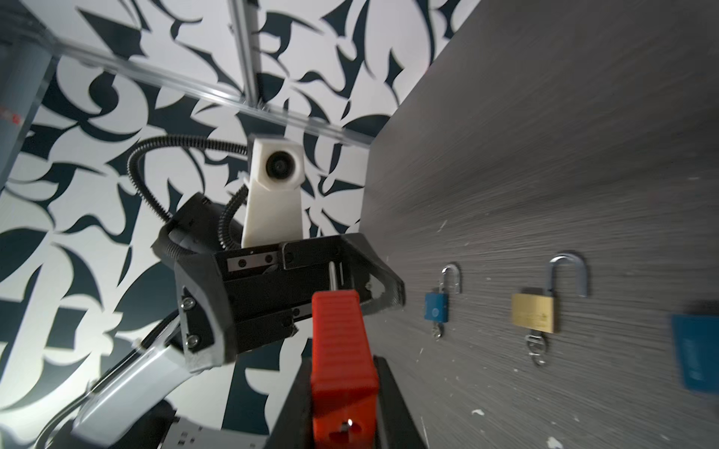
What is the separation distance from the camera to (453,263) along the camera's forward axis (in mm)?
337

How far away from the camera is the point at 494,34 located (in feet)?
1.135

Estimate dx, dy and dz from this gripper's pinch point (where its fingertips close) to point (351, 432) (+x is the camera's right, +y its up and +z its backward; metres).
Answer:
(0.003, -0.005, 0.022)

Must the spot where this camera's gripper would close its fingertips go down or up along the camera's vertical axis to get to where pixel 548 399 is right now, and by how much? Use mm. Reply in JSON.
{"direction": "down", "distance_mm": 76}

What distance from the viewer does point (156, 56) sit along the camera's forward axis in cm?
70.1

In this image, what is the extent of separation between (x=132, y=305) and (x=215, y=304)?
76.5 cm

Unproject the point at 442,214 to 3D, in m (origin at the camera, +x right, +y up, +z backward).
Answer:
(0.149, 0.018, -0.381)

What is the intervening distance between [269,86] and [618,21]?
0.740 meters

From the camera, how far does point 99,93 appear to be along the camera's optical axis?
2.395 ft

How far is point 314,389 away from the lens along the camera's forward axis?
0.072 meters

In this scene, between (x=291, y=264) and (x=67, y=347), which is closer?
(x=291, y=264)

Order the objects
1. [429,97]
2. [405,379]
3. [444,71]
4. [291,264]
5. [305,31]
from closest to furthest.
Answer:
[291,264] < [405,379] < [444,71] < [429,97] < [305,31]

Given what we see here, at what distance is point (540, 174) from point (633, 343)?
5.59 inches

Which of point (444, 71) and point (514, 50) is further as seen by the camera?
point (444, 71)

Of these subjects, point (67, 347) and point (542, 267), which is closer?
point (542, 267)

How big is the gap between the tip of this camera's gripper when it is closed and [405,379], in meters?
0.359

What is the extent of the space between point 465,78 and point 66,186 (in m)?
0.982

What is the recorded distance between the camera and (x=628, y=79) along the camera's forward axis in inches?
7.41

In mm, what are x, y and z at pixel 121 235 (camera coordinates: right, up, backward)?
(-609, -20, -691)

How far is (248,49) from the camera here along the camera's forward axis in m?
0.602

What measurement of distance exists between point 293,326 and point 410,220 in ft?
1.114

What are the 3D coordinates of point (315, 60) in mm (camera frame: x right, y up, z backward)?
(-71, 390, -627)

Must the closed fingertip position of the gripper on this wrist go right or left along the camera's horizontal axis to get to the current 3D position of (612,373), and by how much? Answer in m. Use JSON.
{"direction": "right", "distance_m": 0.178}

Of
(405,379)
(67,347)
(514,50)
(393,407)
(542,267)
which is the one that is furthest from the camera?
(67,347)

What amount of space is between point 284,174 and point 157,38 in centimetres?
74.9

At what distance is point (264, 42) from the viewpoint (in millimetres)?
605

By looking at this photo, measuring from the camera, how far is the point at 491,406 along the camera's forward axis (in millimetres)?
244
